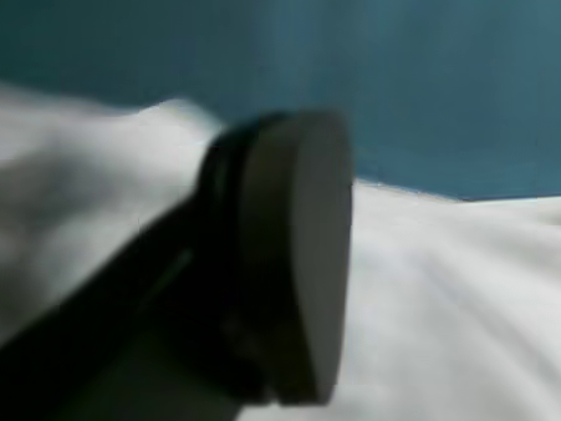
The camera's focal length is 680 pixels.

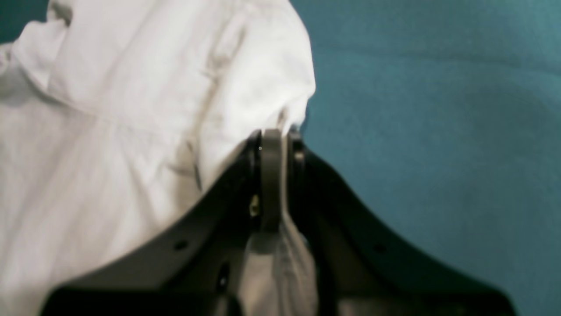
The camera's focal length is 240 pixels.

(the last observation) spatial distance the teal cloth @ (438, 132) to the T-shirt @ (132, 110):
19 centimeters
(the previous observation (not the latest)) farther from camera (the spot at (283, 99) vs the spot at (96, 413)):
The spot at (283, 99)
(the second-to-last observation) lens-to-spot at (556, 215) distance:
26 centimeters
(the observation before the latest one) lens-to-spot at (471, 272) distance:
25 centimeters
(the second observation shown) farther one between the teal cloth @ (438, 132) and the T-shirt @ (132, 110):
The T-shirt
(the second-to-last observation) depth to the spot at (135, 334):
8 centimeters
